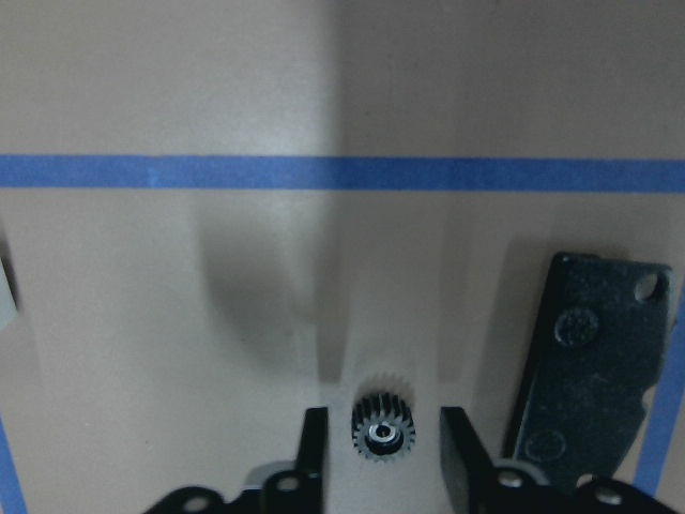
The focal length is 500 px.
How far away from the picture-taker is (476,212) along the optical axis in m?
0.151

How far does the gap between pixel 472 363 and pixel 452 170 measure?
6.7 cm

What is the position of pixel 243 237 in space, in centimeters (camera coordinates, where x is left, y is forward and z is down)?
(3.2, 15.4, -0.7)

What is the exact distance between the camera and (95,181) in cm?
14.9

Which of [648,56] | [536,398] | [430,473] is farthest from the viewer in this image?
[430,473]

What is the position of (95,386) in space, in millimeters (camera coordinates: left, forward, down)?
(87, 173, 44)

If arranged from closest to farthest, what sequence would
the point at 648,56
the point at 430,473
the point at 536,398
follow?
the point at 648,56
the point at 536,398
the point at 430,473

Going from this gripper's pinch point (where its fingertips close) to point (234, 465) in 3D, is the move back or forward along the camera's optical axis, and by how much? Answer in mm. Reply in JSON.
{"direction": "forward", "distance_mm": 24}

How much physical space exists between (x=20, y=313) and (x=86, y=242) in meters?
0.036

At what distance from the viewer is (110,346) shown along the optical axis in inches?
6.59

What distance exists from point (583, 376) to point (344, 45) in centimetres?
12.5

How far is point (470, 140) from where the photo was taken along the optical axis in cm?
14.4

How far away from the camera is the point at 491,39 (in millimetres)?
135

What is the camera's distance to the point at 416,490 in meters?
0.188

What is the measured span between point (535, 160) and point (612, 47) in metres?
0.035

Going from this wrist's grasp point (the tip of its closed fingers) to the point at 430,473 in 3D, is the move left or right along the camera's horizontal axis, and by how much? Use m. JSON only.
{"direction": "right", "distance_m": 0.019}

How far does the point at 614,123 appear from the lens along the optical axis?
5.60 inches

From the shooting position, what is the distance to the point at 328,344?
16.7cm

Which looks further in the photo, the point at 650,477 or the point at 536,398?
the point at 650,477

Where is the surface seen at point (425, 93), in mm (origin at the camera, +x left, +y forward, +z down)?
(-23, 140, -47)

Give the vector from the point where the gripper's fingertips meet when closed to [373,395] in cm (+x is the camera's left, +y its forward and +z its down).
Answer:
(0.3, 1.4, -1.0)

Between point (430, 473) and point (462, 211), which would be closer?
point (462, 211)

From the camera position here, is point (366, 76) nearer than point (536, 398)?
Yes

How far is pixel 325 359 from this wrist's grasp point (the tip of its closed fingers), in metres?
0.031

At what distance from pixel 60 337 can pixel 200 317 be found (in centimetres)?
4.9

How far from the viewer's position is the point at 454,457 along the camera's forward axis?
135 millimetres

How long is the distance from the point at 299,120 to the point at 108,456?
5.56 inches
